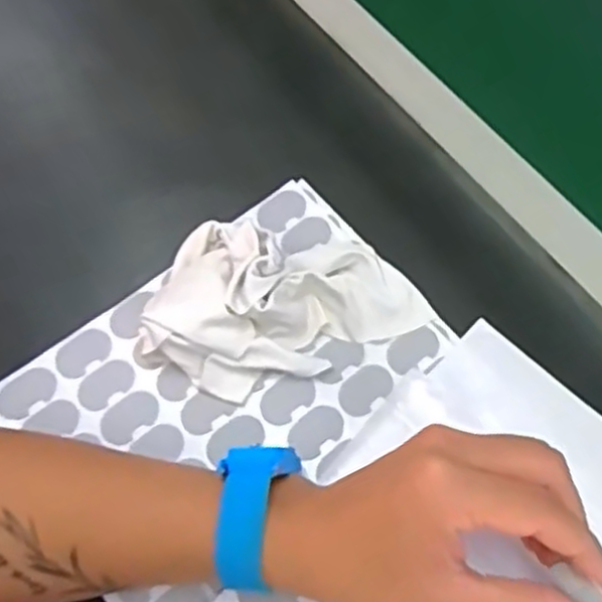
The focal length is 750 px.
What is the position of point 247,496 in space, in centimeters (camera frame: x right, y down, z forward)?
(-2.0, 7.8, 32.0)

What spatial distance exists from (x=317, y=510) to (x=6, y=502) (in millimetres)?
127

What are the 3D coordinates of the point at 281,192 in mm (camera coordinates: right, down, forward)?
(-10, -63, 434)

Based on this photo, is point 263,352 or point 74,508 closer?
point 74,508

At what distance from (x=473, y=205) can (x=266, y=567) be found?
0.736ft

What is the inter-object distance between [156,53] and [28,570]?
31.6 centimetres

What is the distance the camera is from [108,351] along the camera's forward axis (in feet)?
1.349

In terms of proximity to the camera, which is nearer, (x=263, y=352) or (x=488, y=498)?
(x=488, y=498)

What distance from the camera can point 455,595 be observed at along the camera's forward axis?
11.07 inches

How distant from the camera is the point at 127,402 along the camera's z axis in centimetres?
39.9

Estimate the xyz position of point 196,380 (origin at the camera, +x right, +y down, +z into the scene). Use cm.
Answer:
(-5.1, 3.8, 39.4)

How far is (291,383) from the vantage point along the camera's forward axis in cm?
39.1

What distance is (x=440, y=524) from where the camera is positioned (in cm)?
27.3

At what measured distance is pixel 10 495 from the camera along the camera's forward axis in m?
0.335

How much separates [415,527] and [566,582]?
0.061 m

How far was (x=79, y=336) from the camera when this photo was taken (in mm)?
414

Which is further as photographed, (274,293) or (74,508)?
(274,293)

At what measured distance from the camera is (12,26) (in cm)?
52.5

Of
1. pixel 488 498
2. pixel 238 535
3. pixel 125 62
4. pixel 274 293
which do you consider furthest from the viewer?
pixel 125 62

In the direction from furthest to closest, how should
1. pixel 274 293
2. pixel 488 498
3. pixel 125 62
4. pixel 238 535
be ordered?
pixel 125 62
pixel 274 293
pixel 238 535
pixel 488 498

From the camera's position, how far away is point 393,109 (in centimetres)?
45.9

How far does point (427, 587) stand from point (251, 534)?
2.87 inches

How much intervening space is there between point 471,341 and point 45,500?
20.8cm
